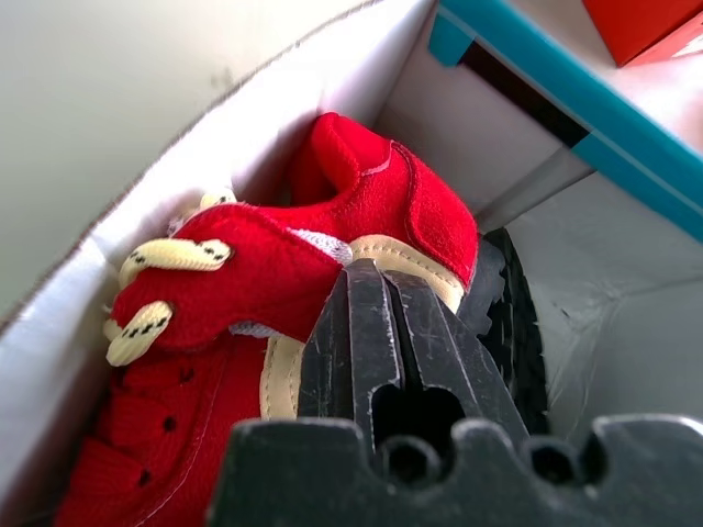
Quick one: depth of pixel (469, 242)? 0.12 m.
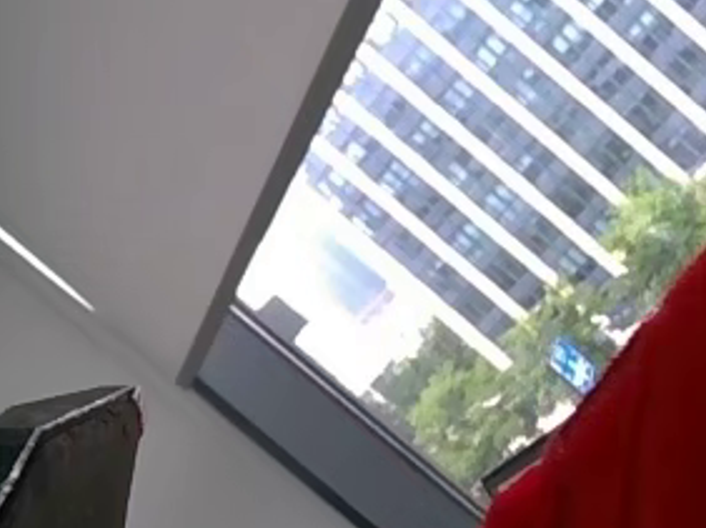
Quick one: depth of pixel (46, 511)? 0.07 m.
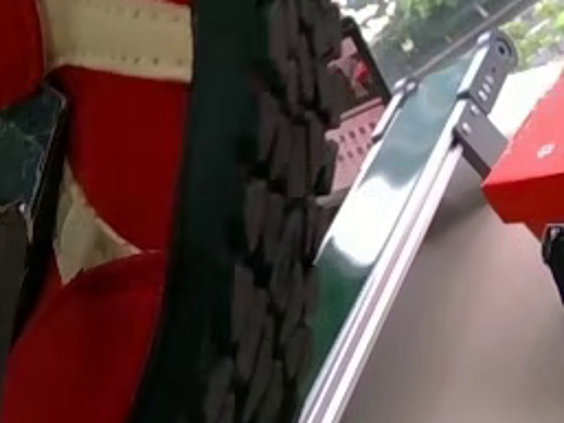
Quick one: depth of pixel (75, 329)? 0.13 m.
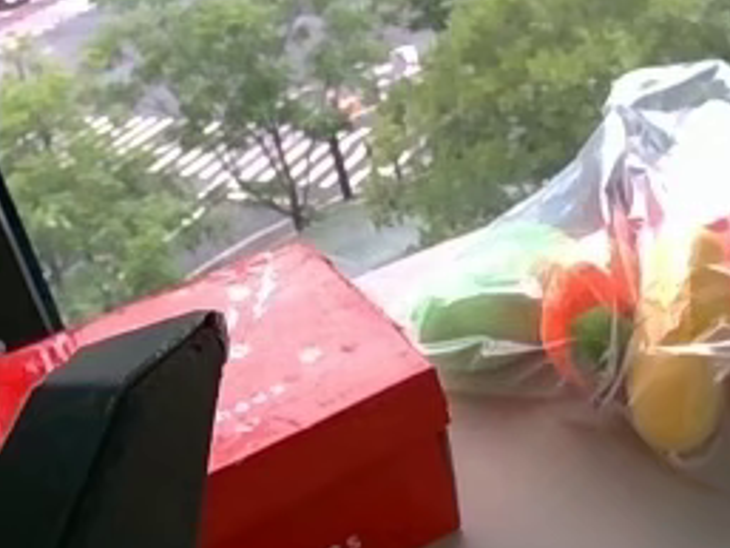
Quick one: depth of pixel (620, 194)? 0.54 m.
